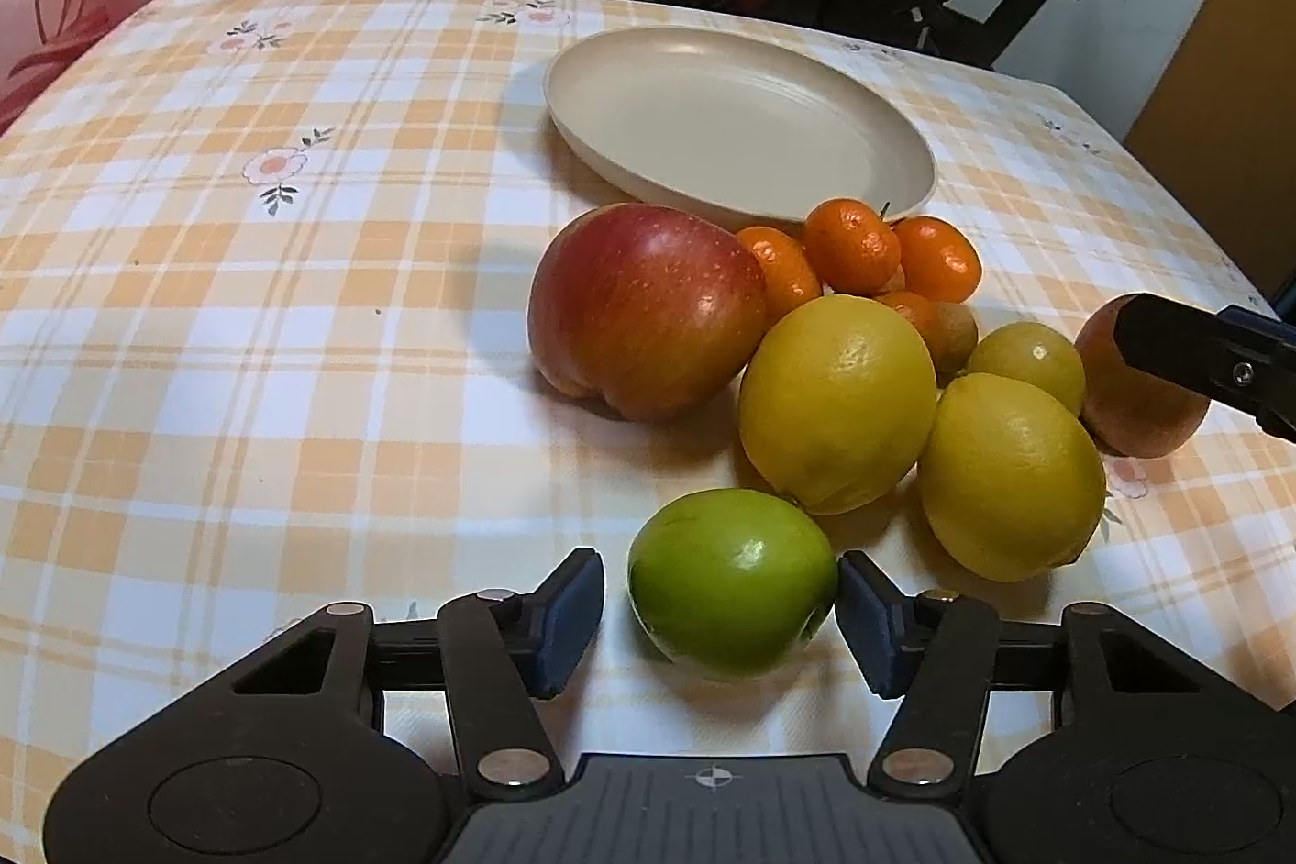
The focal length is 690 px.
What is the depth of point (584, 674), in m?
0.158
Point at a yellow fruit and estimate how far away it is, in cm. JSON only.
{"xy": [838, 392], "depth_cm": 17.4}
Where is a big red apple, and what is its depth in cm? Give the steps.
Pixel: (649, 309)
Opposite edges: (537, 271), (753, 351)
Span in the image = √((753 − 537)² + (351 − 271)²) = 230 px
Real span ≈ 6.3 cm
Depth = focal length × real span / span in the image = 690 × 6.3 / 230 = 18.9 cm
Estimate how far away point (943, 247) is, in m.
0.265
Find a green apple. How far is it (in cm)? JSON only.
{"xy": [731, 574], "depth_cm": 13.0}
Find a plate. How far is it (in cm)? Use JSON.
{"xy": [736, 131], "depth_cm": 33.3}
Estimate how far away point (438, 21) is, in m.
0.370
